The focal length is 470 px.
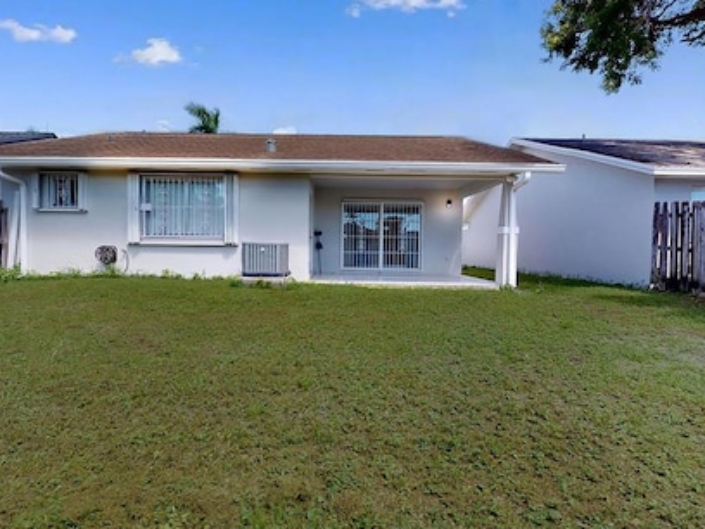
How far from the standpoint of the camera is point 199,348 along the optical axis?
4.87m

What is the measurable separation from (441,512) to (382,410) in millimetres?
1054

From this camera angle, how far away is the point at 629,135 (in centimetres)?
1679

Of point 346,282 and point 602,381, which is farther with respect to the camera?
point 346,282

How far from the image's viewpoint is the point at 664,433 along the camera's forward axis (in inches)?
130

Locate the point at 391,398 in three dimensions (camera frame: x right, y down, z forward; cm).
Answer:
(30, 106, 377)

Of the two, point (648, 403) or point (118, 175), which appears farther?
point (118, 175)

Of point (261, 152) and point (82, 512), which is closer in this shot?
point (82, 512)

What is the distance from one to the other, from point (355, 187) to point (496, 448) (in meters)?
9.72

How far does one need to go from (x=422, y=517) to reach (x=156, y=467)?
1.59m

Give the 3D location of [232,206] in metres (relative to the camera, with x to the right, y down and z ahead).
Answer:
(-2.65, -1.26, 10.20)

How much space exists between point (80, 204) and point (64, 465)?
8.71 m

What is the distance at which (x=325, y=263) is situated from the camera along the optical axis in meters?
13.2

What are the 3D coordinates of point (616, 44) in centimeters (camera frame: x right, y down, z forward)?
(611, -515, 1131)

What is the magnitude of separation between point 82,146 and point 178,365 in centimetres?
856

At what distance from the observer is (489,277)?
527 inches

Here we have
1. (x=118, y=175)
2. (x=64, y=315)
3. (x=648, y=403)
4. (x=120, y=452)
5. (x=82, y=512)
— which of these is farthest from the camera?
(x=118, y=175)

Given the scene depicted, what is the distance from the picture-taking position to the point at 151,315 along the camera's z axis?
244 inches

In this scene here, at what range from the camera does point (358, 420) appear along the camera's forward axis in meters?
3.42

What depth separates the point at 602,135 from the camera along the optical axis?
16370mm

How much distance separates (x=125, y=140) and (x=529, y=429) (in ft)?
37.7

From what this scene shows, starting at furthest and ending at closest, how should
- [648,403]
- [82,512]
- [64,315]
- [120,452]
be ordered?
[64,315], [648,403], [120,452], [82,512]

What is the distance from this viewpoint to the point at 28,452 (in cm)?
292
